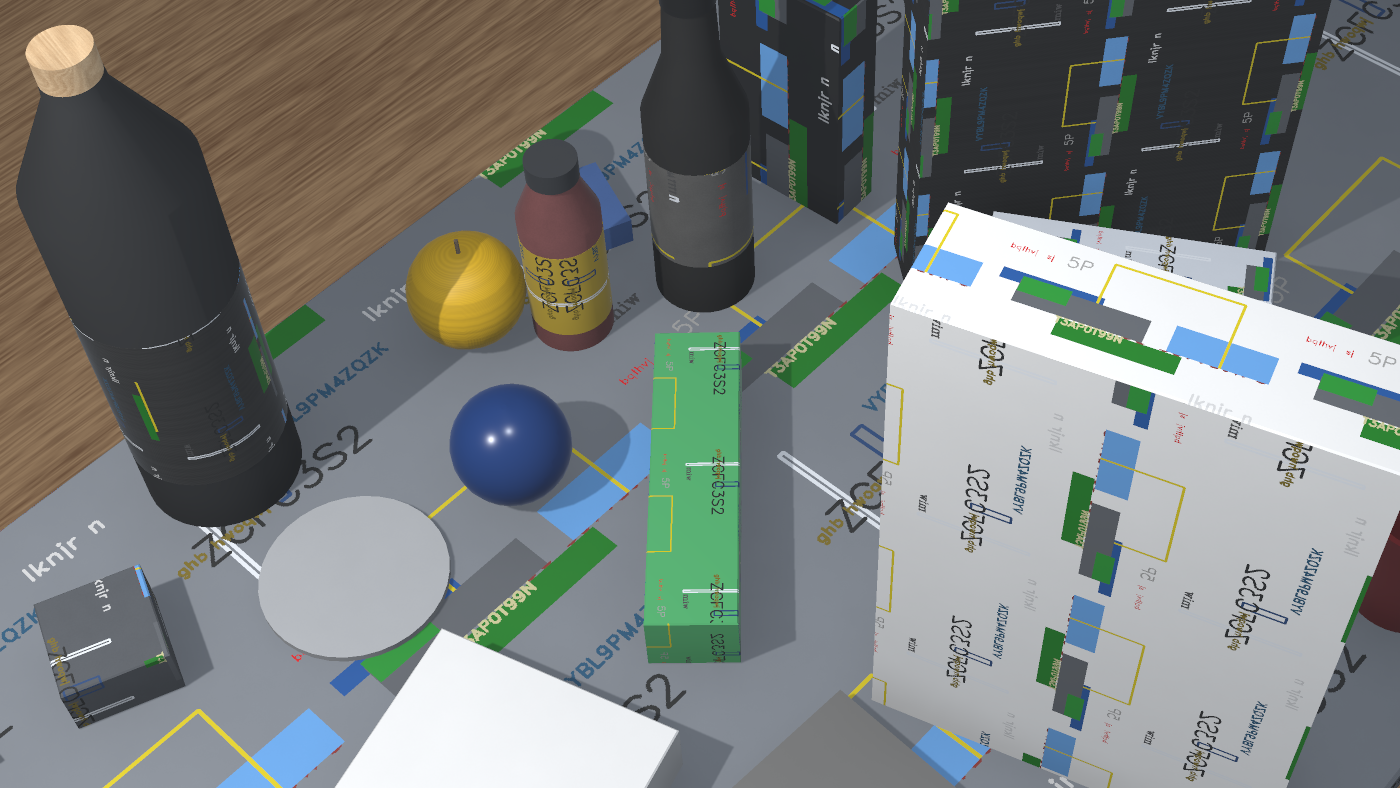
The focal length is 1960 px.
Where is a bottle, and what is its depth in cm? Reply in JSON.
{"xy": [154, 288], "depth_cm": 93.6}
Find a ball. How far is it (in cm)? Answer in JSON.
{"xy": [510, 444], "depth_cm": 103.7}
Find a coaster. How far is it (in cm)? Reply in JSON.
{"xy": [354, 578], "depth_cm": 105.6}
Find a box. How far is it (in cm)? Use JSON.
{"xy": [108, 646], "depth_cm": 100.2}
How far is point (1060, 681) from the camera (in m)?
0.903
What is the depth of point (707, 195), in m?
1.089
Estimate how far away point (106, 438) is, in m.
1.945
